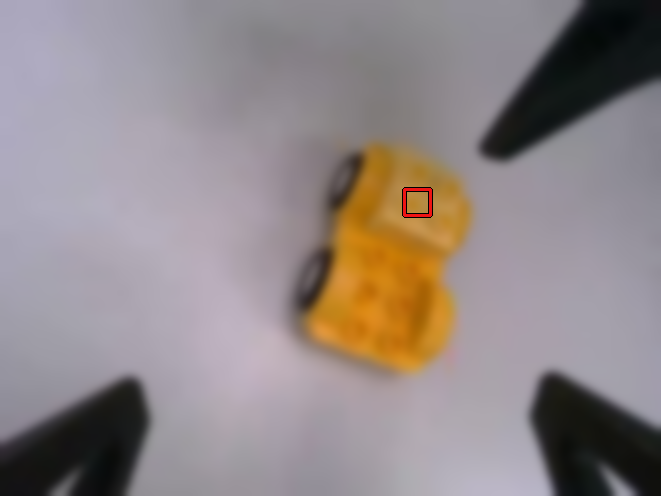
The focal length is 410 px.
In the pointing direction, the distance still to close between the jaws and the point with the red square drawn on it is 7.8 cm.
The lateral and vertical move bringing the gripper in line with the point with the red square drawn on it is 3.0 cm to the right and 2.1 cm up.
